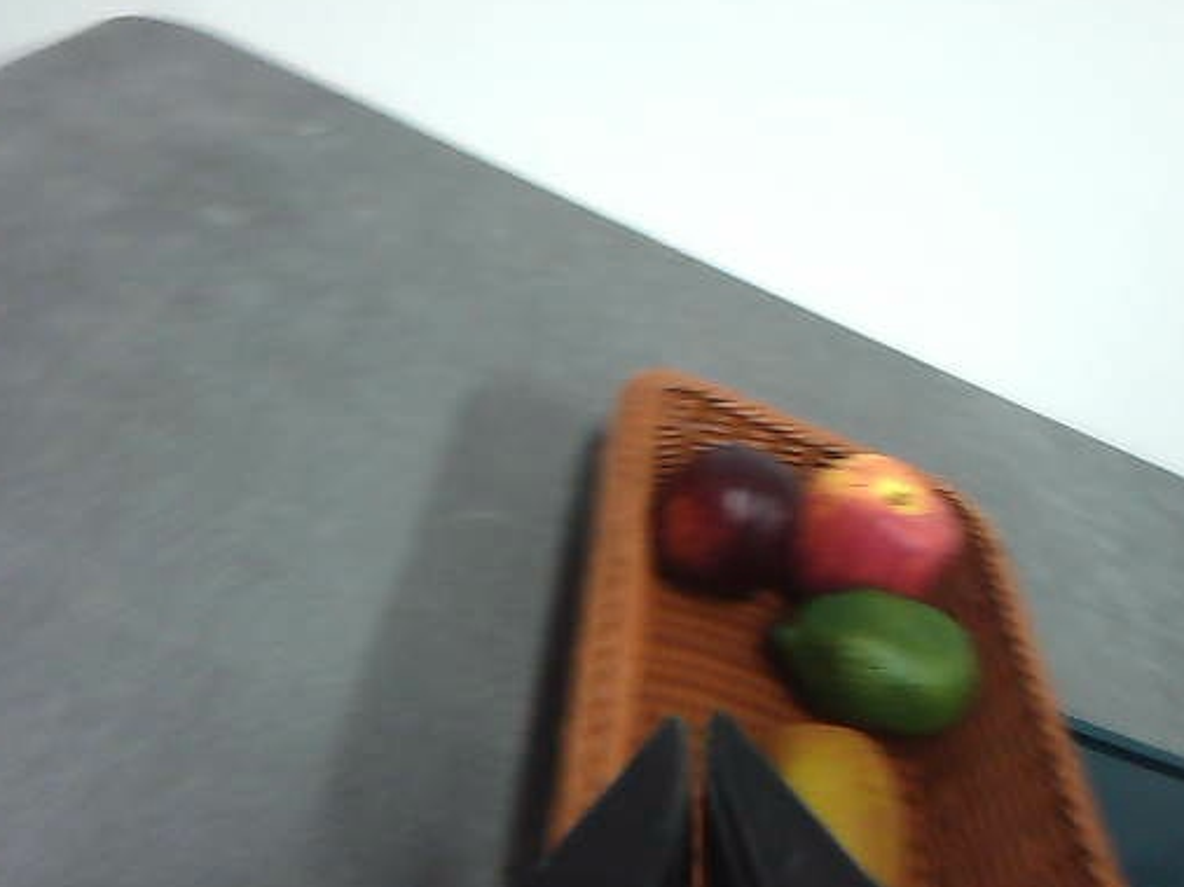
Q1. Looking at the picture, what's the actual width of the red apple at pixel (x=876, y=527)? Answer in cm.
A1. Approximately 7.1 centimeters

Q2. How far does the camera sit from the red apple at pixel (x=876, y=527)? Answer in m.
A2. Approximately 0.440 meters

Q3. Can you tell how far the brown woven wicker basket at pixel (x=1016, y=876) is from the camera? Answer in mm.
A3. Approximately 374 millimeters

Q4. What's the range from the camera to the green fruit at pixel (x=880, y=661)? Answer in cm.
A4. Approximately 40.5 centimeters

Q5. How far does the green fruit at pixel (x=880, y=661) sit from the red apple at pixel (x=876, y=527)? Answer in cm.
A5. Approximately 6.1 centimeters

